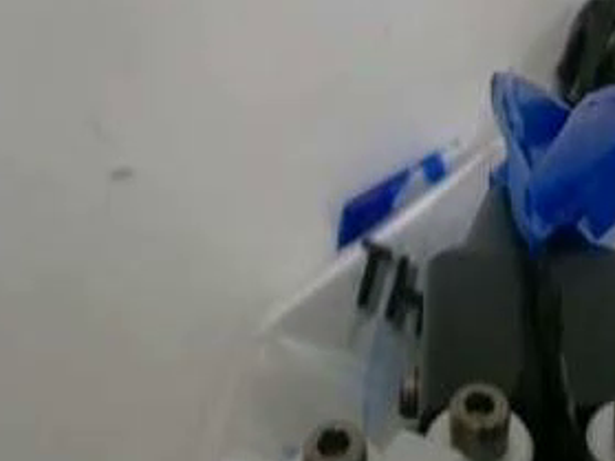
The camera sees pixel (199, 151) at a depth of 0.389 m.
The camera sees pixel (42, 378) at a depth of 0.404 m.
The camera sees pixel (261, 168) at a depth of 0.396 m.
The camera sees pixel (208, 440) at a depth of 0.420 m.
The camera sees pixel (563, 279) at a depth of 0.105 m.
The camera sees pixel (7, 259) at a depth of 0.388 m.
